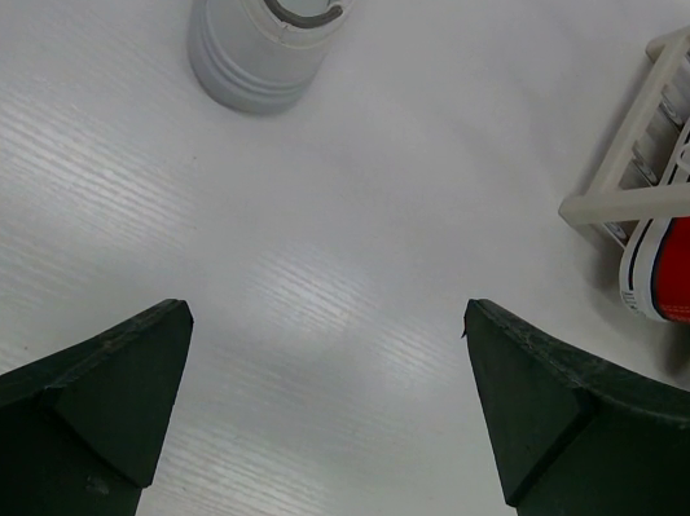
- the white sneaker at (263,43) offset left or right: Left by 3 cm
- the red shoe at (681,272) lateral displacement: Right by 23 cm
- measured depth of the white sneaker at (263,43): 22 cm
